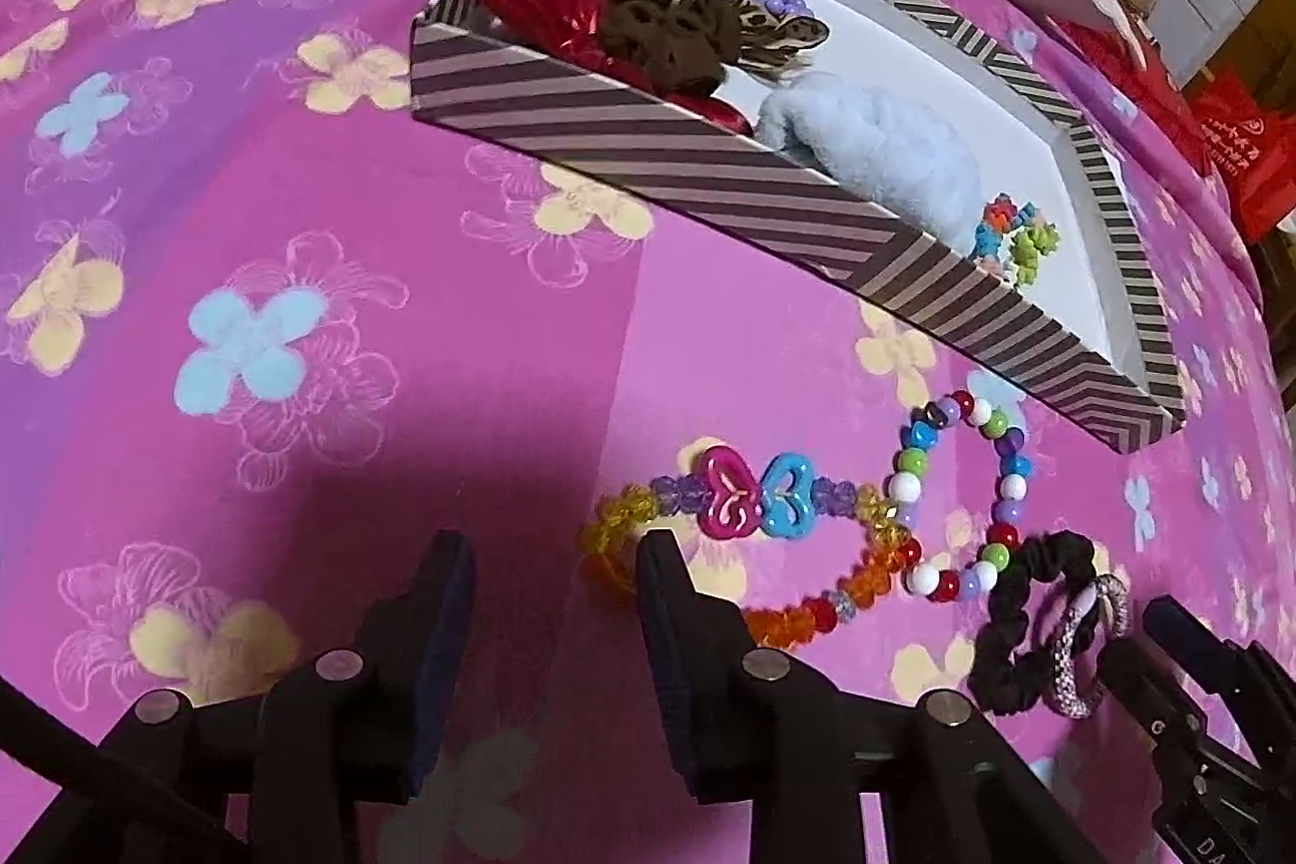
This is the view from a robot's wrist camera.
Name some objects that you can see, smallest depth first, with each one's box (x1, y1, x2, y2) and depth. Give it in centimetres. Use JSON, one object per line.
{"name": "black hair scrunchie", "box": [968, 530, 1098, 716], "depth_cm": 13.1}
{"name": "colorful star bead bracelet", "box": [580, 444, 911, 649], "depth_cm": 14.4}
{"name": "light blue fluffy scrunchie", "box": [755, 70, 984, 256], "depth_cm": 15.9}
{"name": "colorful star bead bracelet", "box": [968, 193, 1060, 288], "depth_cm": 22.3}

